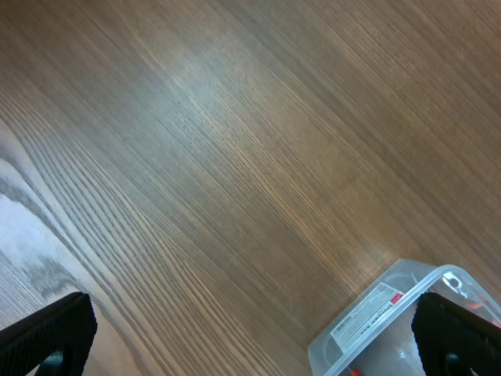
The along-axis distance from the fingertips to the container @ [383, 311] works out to 16.1 cm.
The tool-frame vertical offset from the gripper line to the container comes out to 16.8 cm down.
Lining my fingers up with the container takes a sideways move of 11.7 cm to the right.
